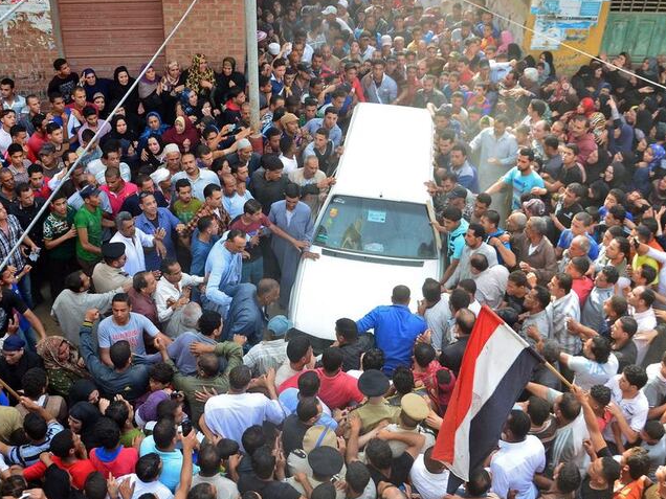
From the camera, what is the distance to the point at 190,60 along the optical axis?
463 inches

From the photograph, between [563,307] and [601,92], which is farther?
[601,92]

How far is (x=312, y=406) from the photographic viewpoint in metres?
4.73

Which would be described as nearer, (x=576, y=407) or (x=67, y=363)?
(x=576, y=407)

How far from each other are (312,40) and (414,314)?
9.50 meters

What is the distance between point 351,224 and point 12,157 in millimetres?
3912

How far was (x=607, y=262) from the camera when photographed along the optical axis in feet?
22.7

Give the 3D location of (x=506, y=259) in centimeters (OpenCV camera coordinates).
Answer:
(177, 11, 708)

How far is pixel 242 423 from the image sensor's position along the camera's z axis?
495 centimetres

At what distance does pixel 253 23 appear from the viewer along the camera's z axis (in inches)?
372

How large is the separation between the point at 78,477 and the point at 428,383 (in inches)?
101

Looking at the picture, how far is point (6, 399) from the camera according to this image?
541cm

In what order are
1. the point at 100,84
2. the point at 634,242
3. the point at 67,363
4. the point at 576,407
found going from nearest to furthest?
the point at 576,407
the point at 67,363
the point at 634,242
the point at 100,84

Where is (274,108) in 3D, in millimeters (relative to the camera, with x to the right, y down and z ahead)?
(-842, -2057, 10264)

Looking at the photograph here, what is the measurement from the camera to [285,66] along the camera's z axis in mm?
11451

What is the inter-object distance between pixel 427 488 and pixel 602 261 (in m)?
3.64

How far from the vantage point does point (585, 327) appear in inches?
237

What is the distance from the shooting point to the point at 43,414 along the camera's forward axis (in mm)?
5222

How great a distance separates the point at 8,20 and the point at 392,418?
9962 mm

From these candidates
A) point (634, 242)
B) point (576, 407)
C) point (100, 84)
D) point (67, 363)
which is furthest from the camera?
point (100, 84)

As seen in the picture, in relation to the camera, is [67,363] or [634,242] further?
[634,242]

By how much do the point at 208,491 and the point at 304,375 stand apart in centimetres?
109

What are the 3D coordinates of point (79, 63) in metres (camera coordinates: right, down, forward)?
(-4.28, -3.14, 12.04)
